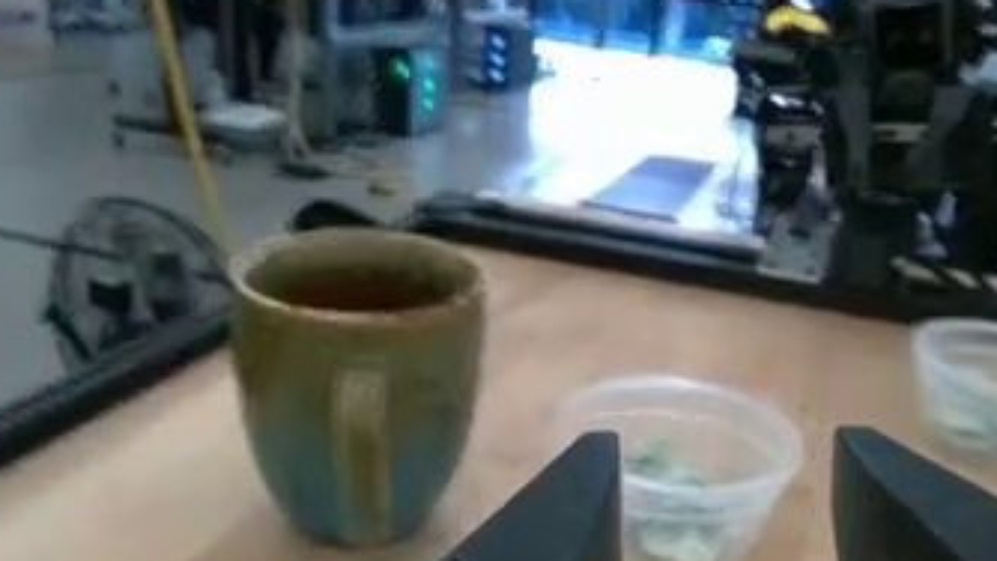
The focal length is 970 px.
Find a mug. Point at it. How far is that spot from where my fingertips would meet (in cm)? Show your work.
Where the fingertips would meet: pixel (721, 460), depth: about 11.0 cm
Mug: pixel (374, 359), depth: about 35.0 cm
Ahead = object depth - fingertip depth = 35.0 - 11.0 = 24.0 cm
Right of the fingertips: about -10.3 cm
Down from the fingertips: about 0.6 cm
Distance = sqrt(ahead^2 + right^2 + down^2) = sqrt(24.0^2 + (-10.3)^2 + 0.6^2) = 26.1 cm
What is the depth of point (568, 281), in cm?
75.1
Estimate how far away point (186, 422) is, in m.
0.480
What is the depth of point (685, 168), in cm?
404.4
